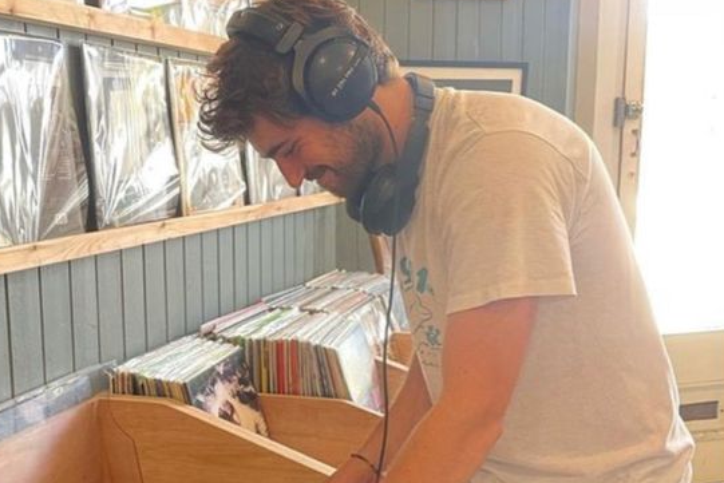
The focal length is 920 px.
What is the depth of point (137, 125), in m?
1.749
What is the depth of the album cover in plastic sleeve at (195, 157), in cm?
200.2
